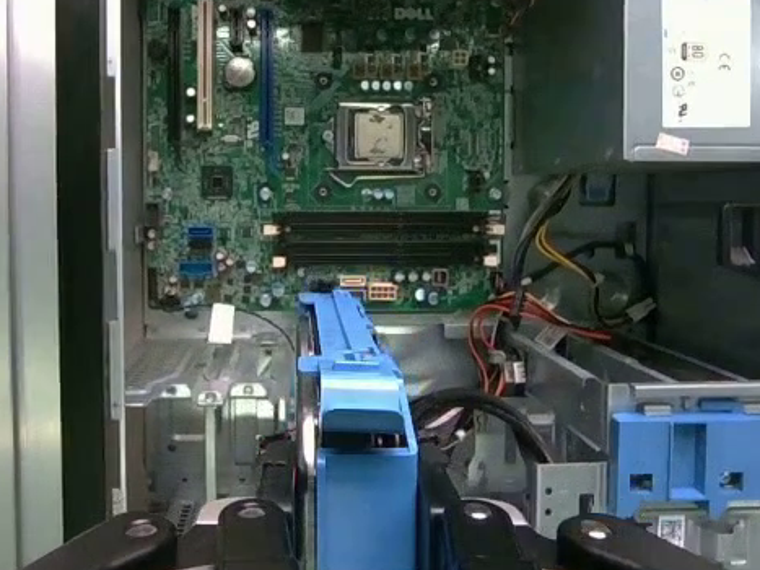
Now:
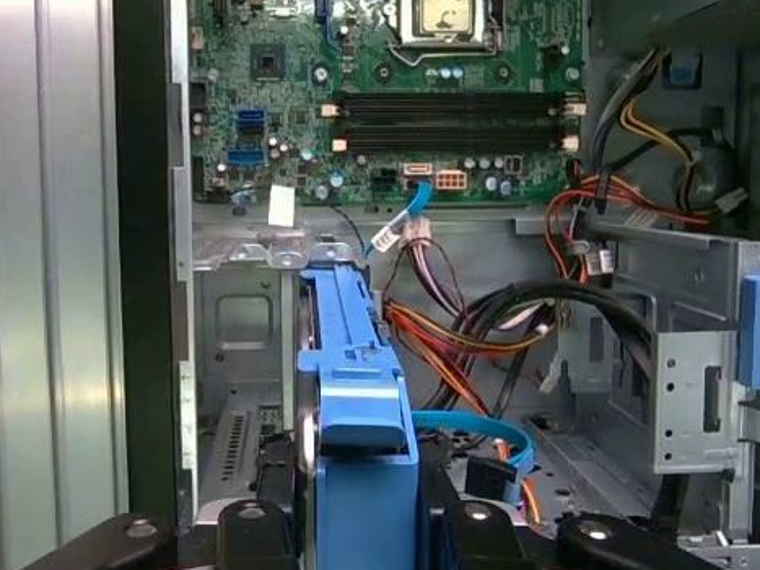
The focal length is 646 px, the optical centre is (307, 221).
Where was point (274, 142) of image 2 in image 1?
[221, 256]
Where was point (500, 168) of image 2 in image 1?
[428, 281]
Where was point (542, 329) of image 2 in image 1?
[460, 434]
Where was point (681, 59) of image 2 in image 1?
[595, 179]
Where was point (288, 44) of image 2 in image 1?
[236, 166]
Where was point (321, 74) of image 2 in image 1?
[265, 193]
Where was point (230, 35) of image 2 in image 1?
[182, 157]
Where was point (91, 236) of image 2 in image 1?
[55, 335]
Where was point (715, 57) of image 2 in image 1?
[627, 177]
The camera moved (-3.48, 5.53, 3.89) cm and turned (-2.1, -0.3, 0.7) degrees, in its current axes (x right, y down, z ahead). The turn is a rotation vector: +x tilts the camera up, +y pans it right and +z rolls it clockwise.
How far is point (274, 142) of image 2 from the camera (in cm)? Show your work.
In image 1: (221, 256)
Lens distortion: small
Corrected for the turn = (221, 256) rotated by (2.1, 0.3, -0.7) degrees = (225, 233)
Shift in y = 233 − 142 = 91 px
Pixels from centre = 233 − 221 = 12 px
Depth = (focal length × move down − pixels from centre × move ahead) / shift = (646 × 5.53 − 12 × 3.89) / 91 = (3572.38 − 46.68) / 91 = 3525.7 / 91 = 38.7 cm
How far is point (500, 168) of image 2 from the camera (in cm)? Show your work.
In image 1: (428, 281)
Lens distortion: small
Corrected for the turn = (428, 281) rotated by (2.1, 0.3, -0.7) degrees = (432, 256)
Shift in y = 256 − 168 = 88 px
Pixels from centre = 256 − 221 = 35 px
Depth = (focal length × move down − pixels from centre × move ahead) / shift = (646 × 5.53 − 35 × 3.89) / 88 = (3572.38 − 136.15) / 88 = 3436.23 / 88 = 39.0 cm
